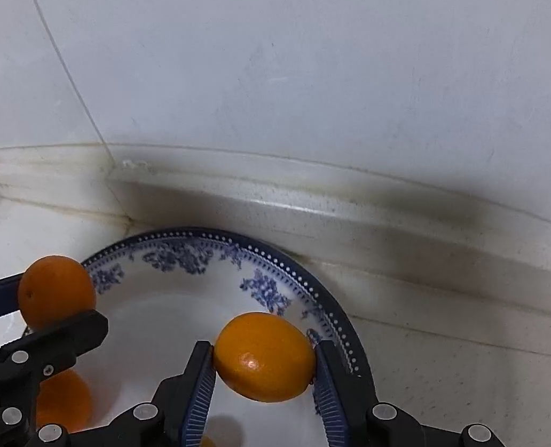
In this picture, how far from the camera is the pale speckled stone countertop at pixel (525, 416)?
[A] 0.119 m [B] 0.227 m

A

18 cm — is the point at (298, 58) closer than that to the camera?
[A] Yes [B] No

A

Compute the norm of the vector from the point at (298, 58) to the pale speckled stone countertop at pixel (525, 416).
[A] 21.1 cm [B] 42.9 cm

A

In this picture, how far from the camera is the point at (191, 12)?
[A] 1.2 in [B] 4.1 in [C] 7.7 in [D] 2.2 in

B

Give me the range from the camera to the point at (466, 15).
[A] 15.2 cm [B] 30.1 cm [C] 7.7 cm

C

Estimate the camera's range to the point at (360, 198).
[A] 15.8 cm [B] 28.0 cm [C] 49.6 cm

A

